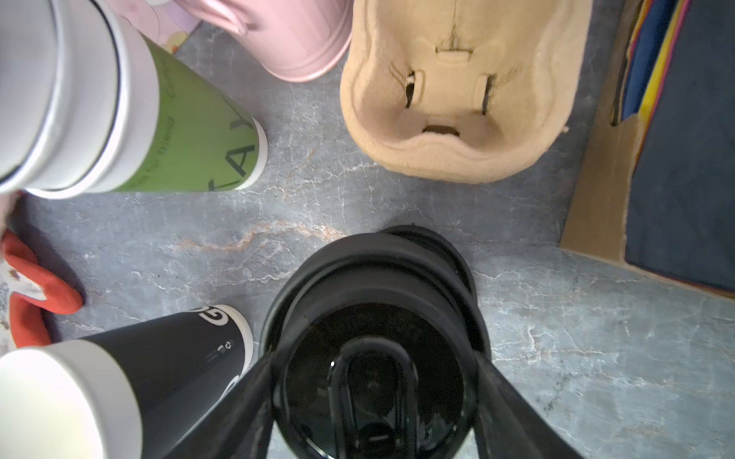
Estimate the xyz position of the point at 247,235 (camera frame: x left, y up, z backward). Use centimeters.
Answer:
(10.3, -1.0, -21.8)

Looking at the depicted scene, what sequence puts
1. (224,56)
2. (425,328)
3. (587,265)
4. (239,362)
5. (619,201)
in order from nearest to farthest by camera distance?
(425,328), (619,201), (587,265), (239,362), (224,56)

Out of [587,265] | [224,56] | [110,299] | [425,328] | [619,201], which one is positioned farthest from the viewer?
[110,299]

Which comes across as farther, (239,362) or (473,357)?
(239,362)

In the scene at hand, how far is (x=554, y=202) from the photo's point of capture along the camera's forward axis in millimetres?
164

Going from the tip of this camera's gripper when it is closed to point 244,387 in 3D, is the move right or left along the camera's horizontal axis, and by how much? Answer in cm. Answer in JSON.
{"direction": "left", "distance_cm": 3.7}

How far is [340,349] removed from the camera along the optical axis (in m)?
0.082

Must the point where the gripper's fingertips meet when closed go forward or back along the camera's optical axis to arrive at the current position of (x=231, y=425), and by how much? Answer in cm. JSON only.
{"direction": "back", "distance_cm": 2.9}

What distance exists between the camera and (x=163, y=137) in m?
0.123

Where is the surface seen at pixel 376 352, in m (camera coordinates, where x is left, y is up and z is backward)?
(-0.002, -0.039, -0.082)

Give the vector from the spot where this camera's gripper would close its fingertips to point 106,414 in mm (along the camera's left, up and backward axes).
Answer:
(117, -28, -18)

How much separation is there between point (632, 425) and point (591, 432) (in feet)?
0.073

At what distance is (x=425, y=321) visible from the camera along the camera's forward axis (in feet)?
0.267

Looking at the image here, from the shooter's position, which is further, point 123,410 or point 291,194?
point 291,194

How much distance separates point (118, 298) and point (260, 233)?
175 mm

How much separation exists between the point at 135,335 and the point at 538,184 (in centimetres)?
26.1

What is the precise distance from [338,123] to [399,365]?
0.544 feet

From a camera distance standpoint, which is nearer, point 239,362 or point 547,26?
point 547,26

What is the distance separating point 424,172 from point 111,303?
0.329 metres

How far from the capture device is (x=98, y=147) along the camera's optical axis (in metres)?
0.103

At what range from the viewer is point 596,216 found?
0.129 meters

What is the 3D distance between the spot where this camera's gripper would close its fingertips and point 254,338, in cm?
16.3

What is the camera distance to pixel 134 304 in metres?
0.250

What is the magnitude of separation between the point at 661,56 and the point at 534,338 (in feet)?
0.498

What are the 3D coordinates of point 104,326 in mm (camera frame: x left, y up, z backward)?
(269, -97, -261)

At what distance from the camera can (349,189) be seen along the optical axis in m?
0.196

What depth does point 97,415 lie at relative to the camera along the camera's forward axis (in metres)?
0.111
